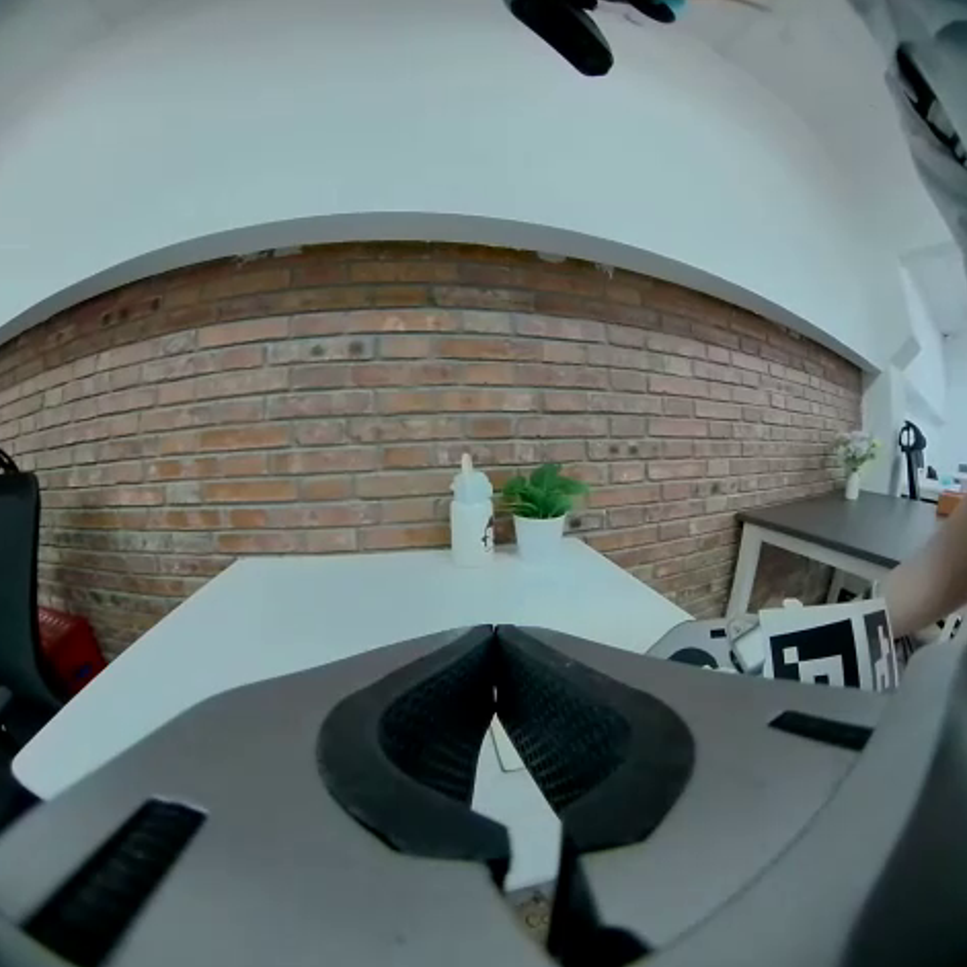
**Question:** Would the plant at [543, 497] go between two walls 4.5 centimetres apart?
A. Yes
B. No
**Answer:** B.

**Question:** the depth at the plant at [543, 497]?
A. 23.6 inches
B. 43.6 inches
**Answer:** A.

